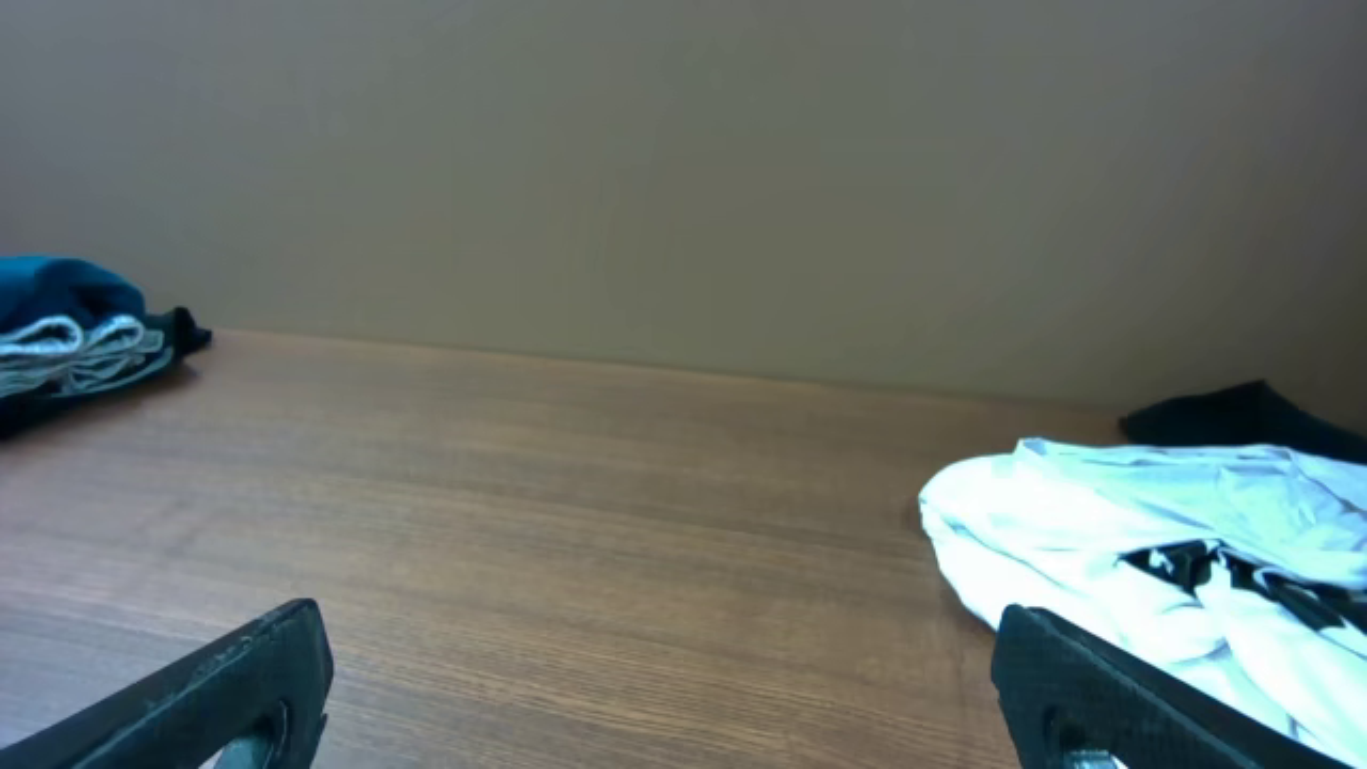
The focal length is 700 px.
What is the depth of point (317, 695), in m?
0.091
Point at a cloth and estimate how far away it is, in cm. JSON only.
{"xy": [1047, 515], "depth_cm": 42.2}
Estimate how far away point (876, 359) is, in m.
0.608
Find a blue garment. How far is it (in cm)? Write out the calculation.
Pixel: (50, 285)
Opposite edges: (72, 259), (72, 319)
Span in the image = 319 − 259 = 60 px
True span ≈ 4.9 cm
Distance = focal length × true span ÷ span in the image = 700 × 4.9 ÷ 60 = 57.2 cm
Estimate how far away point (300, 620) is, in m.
0.087
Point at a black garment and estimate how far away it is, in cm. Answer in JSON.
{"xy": [1242, 415], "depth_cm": 52.7}
